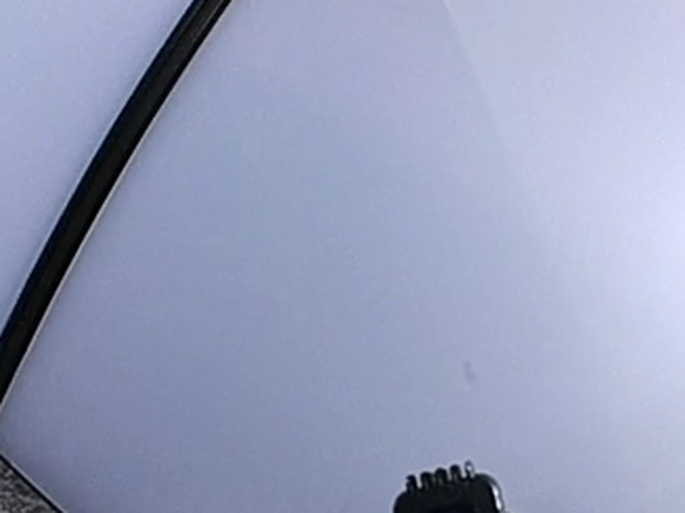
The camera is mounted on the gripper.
(1) How far into the scene is the spot at x=547, y=352, counting from the camera?
A: 188cm B: 116cm C: 71cm
Solution: C
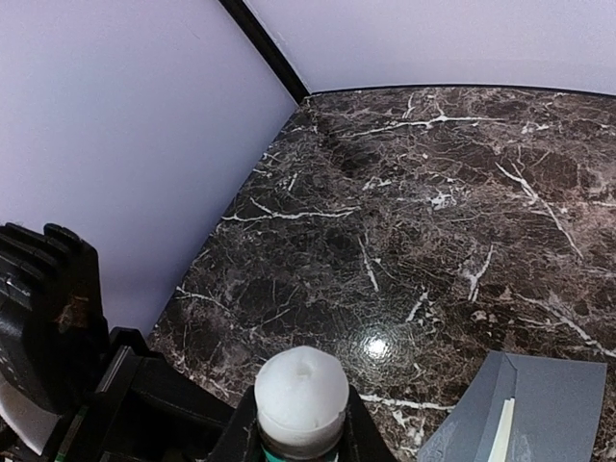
(2) How far into the scene is the spot at x=460, y=372, counting from the camera?
A: 45cm B: 74cm C: 28cm
Solution: C
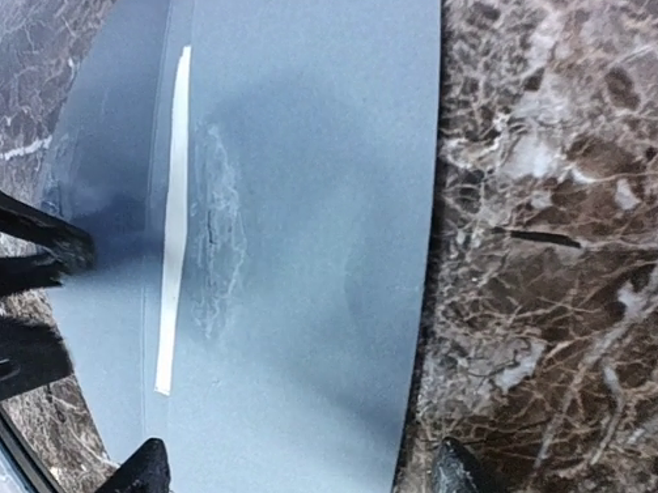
(3) How far into the scene is the spot at x=500, y=190, counting from the camera?
A: 5cm B: 10cm
Solution: B
